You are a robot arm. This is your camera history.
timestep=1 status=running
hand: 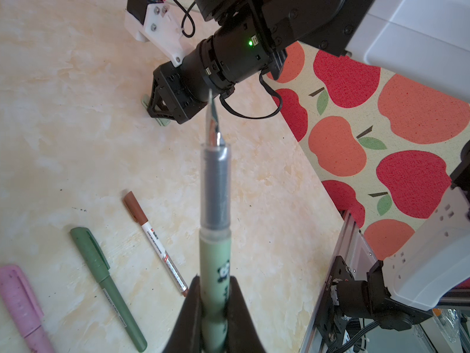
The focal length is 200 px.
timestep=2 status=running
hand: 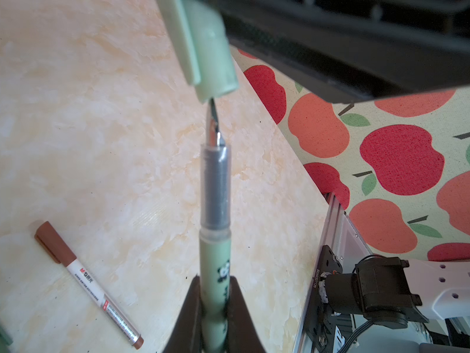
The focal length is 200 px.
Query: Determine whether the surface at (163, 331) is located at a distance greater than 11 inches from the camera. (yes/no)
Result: no
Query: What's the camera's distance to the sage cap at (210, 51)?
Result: Somewhere near 2.0 inches.
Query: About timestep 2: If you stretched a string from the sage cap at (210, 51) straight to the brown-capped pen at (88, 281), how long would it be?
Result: ~8.5 inches
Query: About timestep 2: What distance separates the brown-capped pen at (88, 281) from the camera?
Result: Maybe 6.8 inches.
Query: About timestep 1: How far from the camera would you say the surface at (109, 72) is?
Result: About 11.3 inches.
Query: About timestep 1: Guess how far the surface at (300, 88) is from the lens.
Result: The camera is 25.9 inches from the surface at (300, 88).
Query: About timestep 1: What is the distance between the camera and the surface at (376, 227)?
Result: Its depth is about 26.7 inches.
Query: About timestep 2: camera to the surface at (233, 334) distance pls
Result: It's about 2.5 inches away.
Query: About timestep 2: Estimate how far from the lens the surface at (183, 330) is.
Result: Maybe 2.5 inches.
